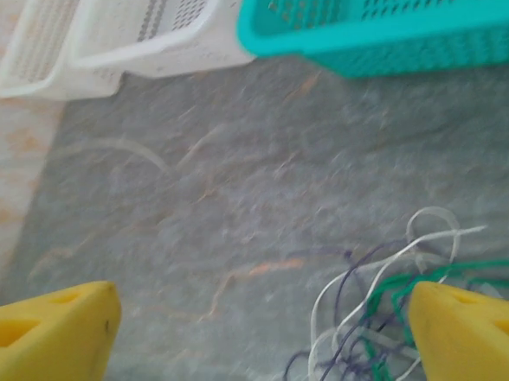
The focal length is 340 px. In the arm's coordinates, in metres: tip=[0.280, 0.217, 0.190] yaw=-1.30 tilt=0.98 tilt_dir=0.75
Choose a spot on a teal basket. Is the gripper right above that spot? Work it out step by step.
Teal basket: pixel (416, 0)
Going straight down, the gripper lands at: (410, 301)
Gap right in the image ≈ 0.044 m
Gap up in the image ≈ 0.234 m
Image right, in the arm's axes = (cos(yaw), sin(yaw)) = (cos(-1.30), sin(-1.30)) = (0.267, -0.964)
Image up, in the arm's axes = (-sin(yaw), cos(yaw)) = (0.964, 0.267)
Move = gap right · image right + gap up · image up = 0.044 · (0.267, -0.964) + 0.234 · (0.964, 0.267) = (0.237, 0.020) m
Target = tip + move = (0.280, 0.217) + (0.237, 0.020) = (0.517, 0.237) m
Length of the move = √(0.237² + 0.020²) = 0.238 m
Lined up (within 0.02 m)? 0.238 ≥ 0.02, so no
